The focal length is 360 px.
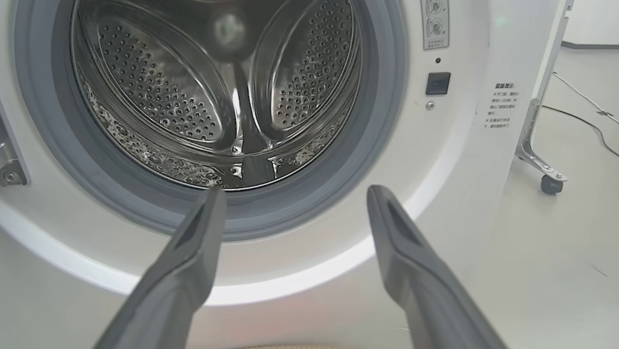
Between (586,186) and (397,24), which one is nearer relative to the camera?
(397,24)

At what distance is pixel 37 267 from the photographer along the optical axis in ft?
1.12

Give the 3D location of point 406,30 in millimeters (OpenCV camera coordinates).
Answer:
(83, -124, 308)

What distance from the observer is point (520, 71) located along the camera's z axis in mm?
328

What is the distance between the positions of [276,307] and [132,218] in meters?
0.20

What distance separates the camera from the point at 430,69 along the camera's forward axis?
1.075 ft

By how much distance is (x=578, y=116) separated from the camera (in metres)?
1.56

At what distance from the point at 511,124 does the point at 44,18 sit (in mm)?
412

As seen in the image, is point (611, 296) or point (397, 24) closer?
point (397, 24)

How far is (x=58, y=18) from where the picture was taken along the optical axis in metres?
0.26

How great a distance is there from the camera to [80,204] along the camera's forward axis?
0.33 meters

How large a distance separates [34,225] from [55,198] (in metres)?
0.03

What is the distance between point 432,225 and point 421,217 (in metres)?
0.02

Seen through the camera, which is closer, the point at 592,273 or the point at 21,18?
the point at 21,18

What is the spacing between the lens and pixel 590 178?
3.679 ft

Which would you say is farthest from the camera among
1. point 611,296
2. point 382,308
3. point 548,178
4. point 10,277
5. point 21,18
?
point 548,178

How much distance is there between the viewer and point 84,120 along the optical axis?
314mm

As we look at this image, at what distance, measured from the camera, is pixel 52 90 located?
0.28 metres

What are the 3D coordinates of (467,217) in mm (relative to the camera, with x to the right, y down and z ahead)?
(172, 47, 405)

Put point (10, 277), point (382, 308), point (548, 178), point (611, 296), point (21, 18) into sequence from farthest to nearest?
1. point (548, 178)
2. point (611, 296)
3. point (382, 308)
4. point (10, 277)
5. point (21, 18)

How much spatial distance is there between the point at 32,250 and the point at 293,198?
0.853ft

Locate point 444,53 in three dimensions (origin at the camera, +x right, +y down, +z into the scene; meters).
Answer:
(0.119, -0.107, 0.321)

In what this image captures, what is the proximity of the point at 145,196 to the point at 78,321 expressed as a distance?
0.16 metres
